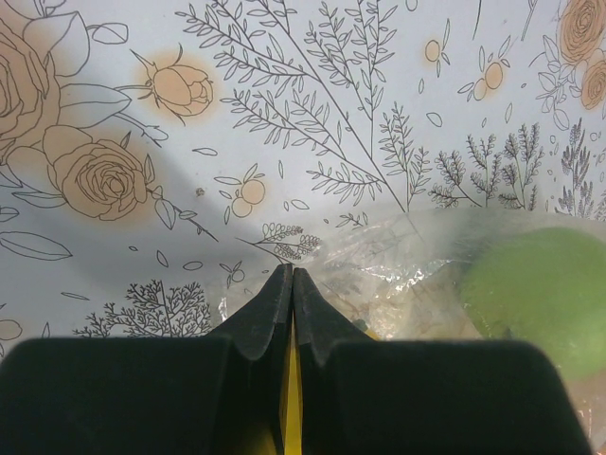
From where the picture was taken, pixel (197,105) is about 12.5 centimeters away.
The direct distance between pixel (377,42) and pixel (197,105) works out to 7.5 centimeters.
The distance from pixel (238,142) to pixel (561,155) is 20.5 centimeters.
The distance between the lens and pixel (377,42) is 14.5 centimeters.
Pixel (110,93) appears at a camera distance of 11.3 centimeters.
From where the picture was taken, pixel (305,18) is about 13.0 centimeters away.
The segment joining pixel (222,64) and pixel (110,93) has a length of 3.7 centimeters.
